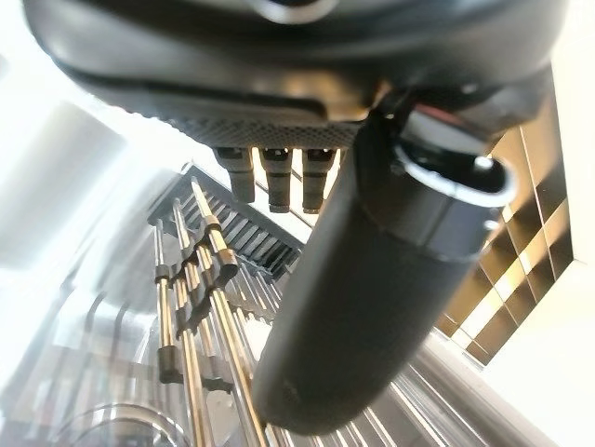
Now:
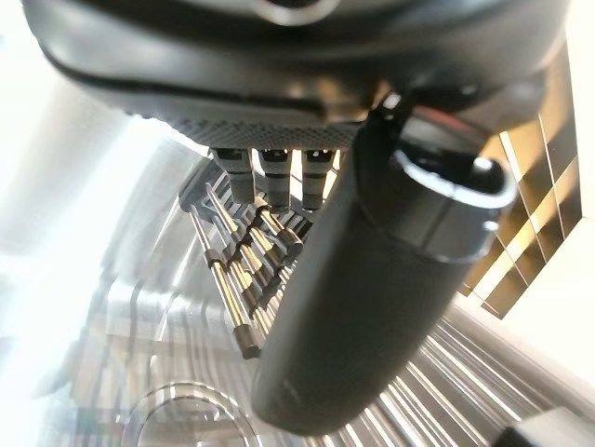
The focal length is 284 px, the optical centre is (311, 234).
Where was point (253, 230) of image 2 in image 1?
[200, 248]
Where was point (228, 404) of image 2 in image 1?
[172, 431]
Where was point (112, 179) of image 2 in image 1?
[82, 188]
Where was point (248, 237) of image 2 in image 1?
[195, 255]
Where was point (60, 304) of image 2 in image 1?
[14, 311]
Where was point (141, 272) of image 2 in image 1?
[103, 284]
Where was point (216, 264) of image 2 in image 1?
[163, 280]
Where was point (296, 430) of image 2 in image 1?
on the gripper
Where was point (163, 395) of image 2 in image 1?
[102, 415]
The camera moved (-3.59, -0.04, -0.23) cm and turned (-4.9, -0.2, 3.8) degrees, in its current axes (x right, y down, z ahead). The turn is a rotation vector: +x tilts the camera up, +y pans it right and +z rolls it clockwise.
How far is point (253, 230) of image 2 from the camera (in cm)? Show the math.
In image 1: (200, 248)
Lens distortion: small
Corrected for the turn = (200, 248) rotated by (4.9, 0.2, -3.8) degrees = (202, 231)
Parallax in x = 202 - 253 = -51 px
Pixels from centre = 202 - 311 = -109 px
Depth = (focal length * move right - pixels from centre * move ahead) / parallax = (284 * (-3.59) - (-109) * (-0.23)) / (-51) = (-1019.56 - 25.07) / (-51) = -1044.63 / (-51) = 20.5 cm
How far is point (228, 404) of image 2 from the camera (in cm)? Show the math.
In image 1: (172, 431)
Lens distortion: small
Corrected for the turn = (172, 431) rotated by (4.9, 0.2, -3.8) degrees = (192, 405)
Parallax in x = 192 - 228 = -36 px
Pixels from centre = 192 - 311 = -119 px
Depth = (focal length * move right - pixels from centre * move ahead) / parallax = (284 * (-3.59) - (-119) * (-0.23)) / (-36) = (-1019.56 - 27.37) / (-36) = -1046.93 / (-36) = 29.1 cm
